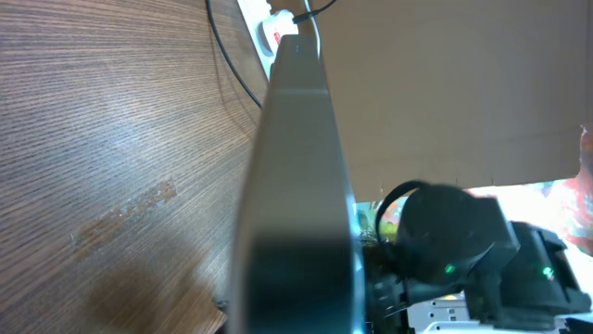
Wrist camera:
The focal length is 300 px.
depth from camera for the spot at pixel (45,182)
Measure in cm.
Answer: It's about 15.7 cm away.
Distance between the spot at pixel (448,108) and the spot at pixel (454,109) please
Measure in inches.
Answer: Just about 0.6 in.
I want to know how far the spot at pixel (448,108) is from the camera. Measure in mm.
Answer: It's 834 mm away.
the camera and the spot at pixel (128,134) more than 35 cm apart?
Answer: No
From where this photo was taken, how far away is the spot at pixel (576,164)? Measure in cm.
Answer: Maybe 80.8 cm.
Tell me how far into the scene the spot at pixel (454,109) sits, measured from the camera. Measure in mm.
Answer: It's about 830 mm away.
